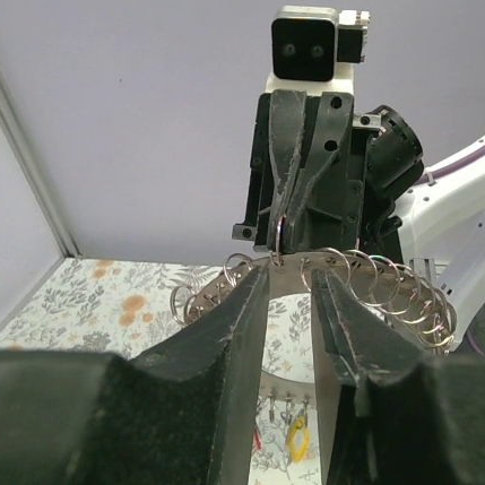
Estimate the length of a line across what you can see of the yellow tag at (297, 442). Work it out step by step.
Real span ≈ 5.9 cm
Edge pixels: (297, 416), (297, 461)
Span in pixels = 461 - 416 = 45 px
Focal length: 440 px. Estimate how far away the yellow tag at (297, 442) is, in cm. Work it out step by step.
Depth = focal length * real span / span in pixels = 440 * 5.9 / 45 = 57.7 cm
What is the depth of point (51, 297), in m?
0.881
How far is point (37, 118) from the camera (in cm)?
84.2
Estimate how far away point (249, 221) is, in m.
0.280
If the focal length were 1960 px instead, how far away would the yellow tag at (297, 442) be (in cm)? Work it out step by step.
Depth = focal length * real span / span in pixels = 1960 * 5.9 / 45 = 257.0 cm
